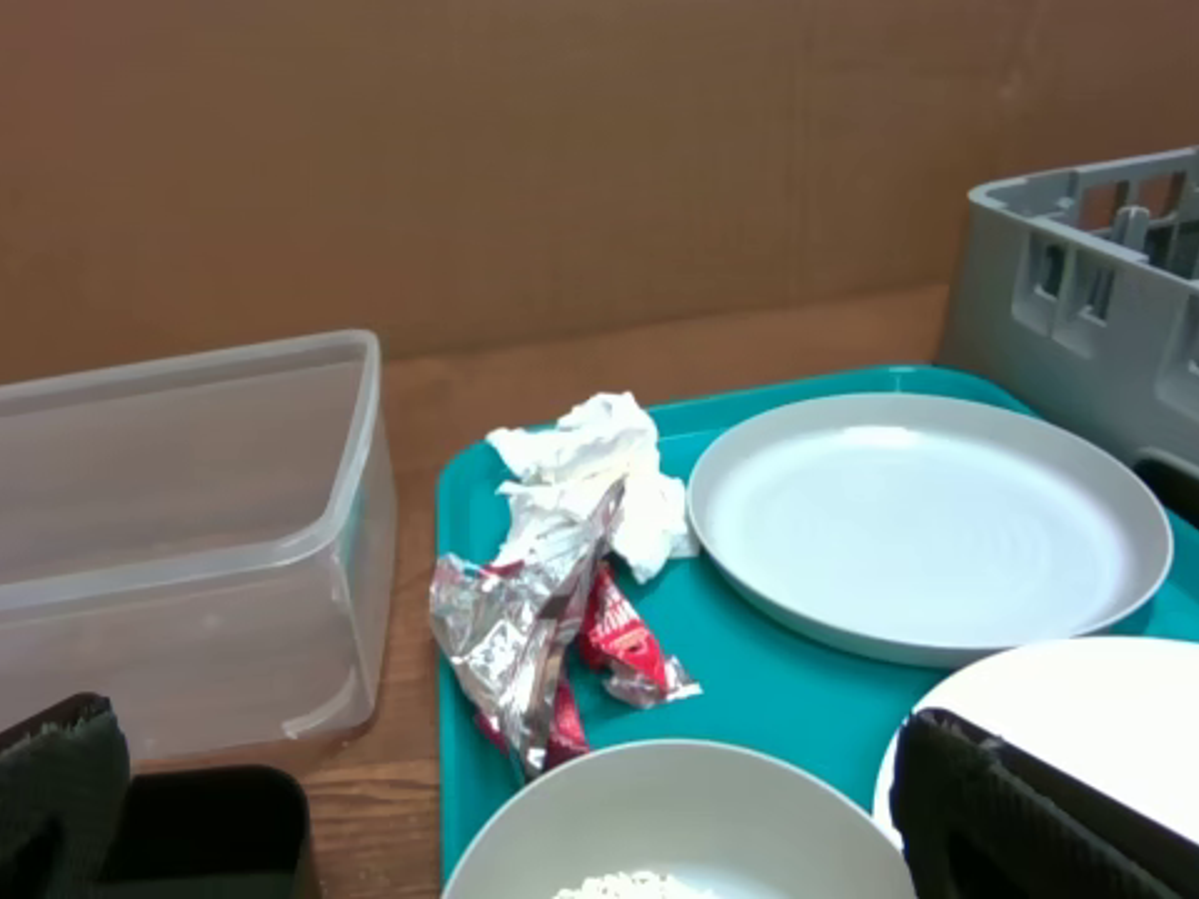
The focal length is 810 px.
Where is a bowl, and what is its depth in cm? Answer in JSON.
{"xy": [690, 810], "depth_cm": 22.8}
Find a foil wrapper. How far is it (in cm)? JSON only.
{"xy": [505, 608], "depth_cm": 29.3}
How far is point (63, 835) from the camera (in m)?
0.083
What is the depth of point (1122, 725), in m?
0.254
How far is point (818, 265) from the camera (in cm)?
59.6
